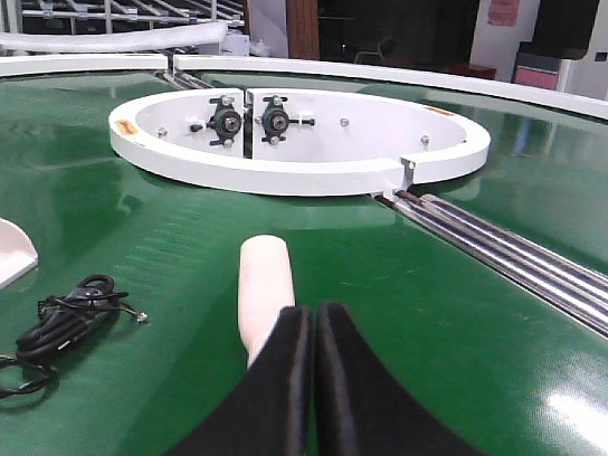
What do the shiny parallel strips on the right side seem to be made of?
Metal

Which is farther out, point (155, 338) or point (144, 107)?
point (144, 107)

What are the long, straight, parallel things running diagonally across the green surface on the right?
A set of rails

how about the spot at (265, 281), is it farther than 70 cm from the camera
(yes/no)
No

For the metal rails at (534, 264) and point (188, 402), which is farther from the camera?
metal rails at (534, 264)

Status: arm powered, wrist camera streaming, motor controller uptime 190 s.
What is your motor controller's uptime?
190 s

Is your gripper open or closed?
Your gripper looks closed.

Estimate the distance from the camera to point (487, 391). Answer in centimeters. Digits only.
39.0

